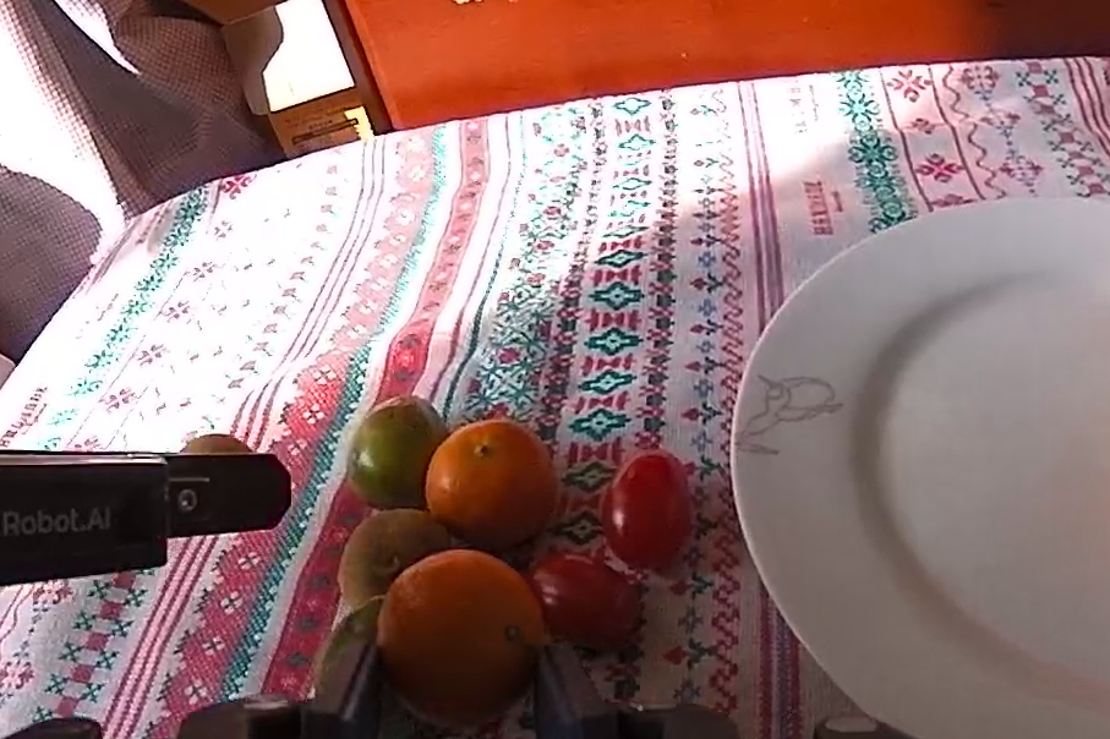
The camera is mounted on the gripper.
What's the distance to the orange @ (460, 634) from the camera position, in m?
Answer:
It's roughly 0.134 metres from the lens.
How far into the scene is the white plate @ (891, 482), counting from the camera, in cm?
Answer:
I'd say 19.9 centimetres.
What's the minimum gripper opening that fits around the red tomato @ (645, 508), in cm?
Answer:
It measures about 2.1 centimetres.
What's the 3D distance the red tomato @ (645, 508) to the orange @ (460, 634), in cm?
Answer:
8.7 centimetres
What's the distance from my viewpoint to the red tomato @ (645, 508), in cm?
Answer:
Somewhere near 20.7 centimetres.
